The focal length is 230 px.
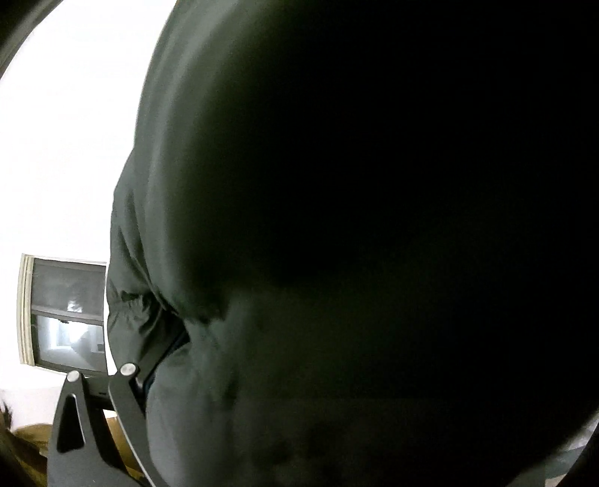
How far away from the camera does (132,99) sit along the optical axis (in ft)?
3.258

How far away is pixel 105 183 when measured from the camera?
1230mm
